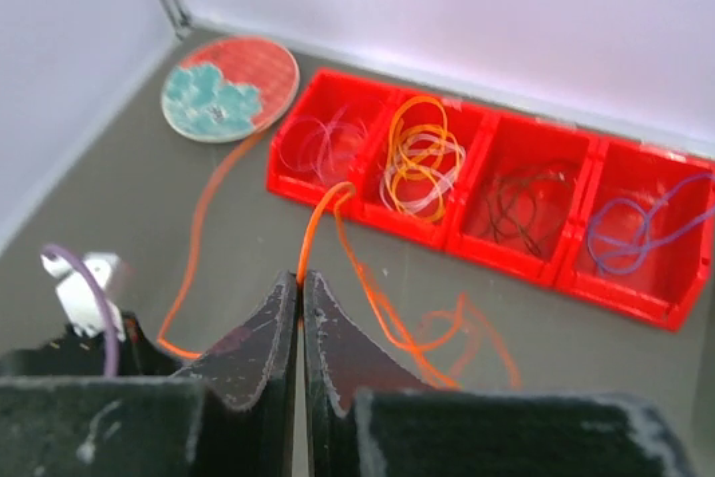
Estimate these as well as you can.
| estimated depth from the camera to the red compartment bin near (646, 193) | 62 cm. |
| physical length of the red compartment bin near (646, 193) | 18 cm. |
